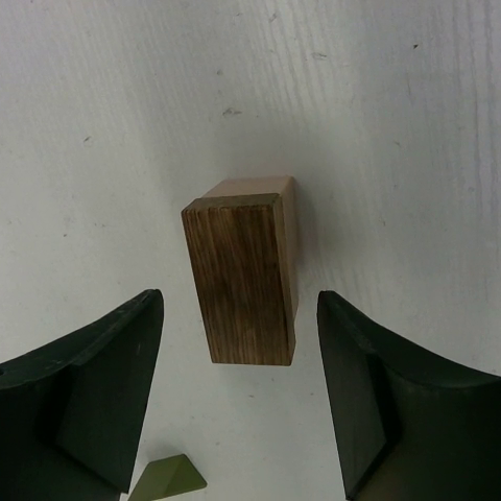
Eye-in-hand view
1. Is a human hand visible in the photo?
No, there is no human hand visible.
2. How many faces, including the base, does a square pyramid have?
A square pyramid has five faces.
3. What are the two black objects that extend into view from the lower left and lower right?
They are the fingers of a gripper.
4. Looking at this frame, how far are the fingertips from the wood block near (241, 277) (cm)?
2.7 centimetres
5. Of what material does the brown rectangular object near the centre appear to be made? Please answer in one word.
Wood
